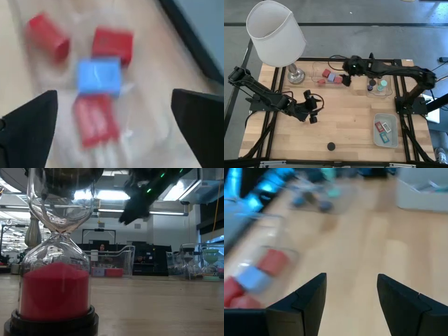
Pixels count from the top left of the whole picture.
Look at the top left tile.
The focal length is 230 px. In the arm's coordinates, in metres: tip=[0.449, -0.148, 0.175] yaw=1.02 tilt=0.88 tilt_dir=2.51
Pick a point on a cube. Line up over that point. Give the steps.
Cube: pixel (99, 75)
Going straight down, the gripper lands at: (89, 153)
Gap right in the picture ~ 0.008 m
Gap up in the picture ~ 0.090 m
Picture right, in the arm's axes = (cos(yaw), sin(yaw)) = (cos(1.02), sin(1.02)) = (0.523, 0.852)
Picture up, in the arm's axes = (-sin(yaw), cos(yaw)) = (-0.852, 0.523)
Move = gap right * picture right + gap up * picture up = 0.008 * (0.523, 0.852) + 0.090 * (-0.852, 0.523) = (-0.072, 0.054) m
New position = tip + move = (0.449, -0.148) + (-0.072, 0.054) = (0.377, -0.094) m
Length of the move = sqrt((-0.072)**2 + 0.054**2) = 0.090 m
Lined up before moving (within 0.02 m)? 0.090 >= 0.02, so no
